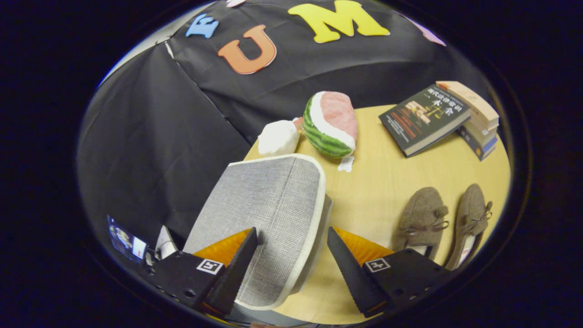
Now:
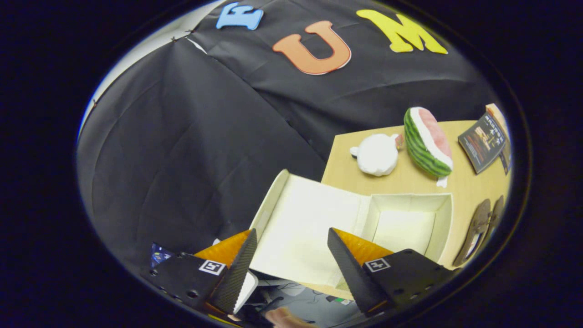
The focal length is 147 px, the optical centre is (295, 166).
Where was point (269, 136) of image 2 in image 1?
[208, 131]
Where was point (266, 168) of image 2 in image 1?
[203, 158]
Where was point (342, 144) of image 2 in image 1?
hidden
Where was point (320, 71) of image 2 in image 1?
[250, 71]
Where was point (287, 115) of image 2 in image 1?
[226, 112]
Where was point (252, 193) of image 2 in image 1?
[191, 182]
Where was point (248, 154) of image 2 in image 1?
[189, 146]
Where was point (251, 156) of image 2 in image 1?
[191, 147]
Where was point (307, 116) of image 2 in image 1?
[242, 112]
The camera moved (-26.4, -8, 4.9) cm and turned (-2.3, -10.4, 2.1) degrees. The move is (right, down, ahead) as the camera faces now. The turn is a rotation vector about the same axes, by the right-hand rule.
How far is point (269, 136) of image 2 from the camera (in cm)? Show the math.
Same point in image 1: (208, 131)
Lens distortion: too large to triangulate
Estimated depth ≈ 81.9 cm
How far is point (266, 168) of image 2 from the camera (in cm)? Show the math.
Same point in image 1: (203, 158)
Lens distortion: too large to triangulate
Estimated depth ≈ 85.2 cm
